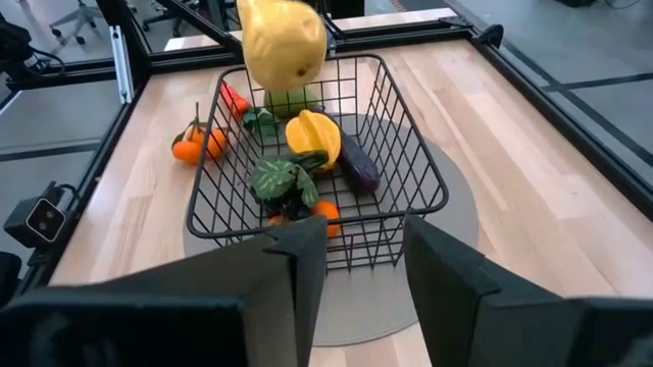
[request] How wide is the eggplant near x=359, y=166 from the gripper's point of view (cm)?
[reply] 3.7
